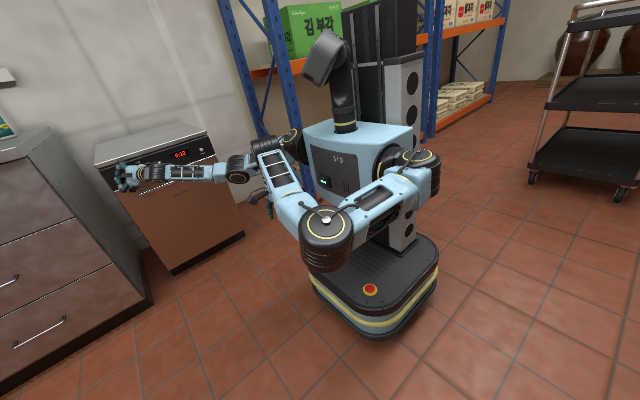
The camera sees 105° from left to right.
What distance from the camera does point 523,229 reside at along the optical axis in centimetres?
126.9

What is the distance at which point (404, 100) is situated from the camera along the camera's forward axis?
656 mm

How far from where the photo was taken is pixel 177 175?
37.51 inches

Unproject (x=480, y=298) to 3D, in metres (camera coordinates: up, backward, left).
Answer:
(-0.399, -0.993, -0.650)

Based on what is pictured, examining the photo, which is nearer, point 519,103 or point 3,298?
point 3,298

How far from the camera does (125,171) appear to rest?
104.3 centimetres

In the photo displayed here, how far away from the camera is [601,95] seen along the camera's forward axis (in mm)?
1324

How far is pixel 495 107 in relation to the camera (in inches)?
120.44

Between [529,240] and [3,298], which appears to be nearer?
[3,298]

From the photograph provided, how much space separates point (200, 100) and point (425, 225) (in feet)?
5.370

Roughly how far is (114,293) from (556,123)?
3576mm

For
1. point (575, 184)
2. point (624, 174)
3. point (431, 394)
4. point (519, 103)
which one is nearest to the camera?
point (431, 394)

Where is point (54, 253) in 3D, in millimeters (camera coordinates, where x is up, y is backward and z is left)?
(-195, -894, 968)

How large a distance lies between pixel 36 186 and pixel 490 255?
1813 millimetres

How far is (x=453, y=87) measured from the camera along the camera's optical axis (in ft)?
10.276

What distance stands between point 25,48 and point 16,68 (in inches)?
3.96

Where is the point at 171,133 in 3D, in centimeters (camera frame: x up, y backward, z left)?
(34.5, -127.1, 77.0)

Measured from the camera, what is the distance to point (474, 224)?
1.360 meters

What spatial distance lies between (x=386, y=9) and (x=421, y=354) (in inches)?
41.13

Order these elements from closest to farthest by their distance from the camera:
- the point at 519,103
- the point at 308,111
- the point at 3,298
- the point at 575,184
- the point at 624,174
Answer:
the point at 3,298
the point at 624,174
the point at 575,184
the point at 308,111
the point at 519,103

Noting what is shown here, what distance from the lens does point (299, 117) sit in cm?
145.9

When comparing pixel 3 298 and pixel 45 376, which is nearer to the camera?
pixel 3 298

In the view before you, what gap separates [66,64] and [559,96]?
2662 millimetres
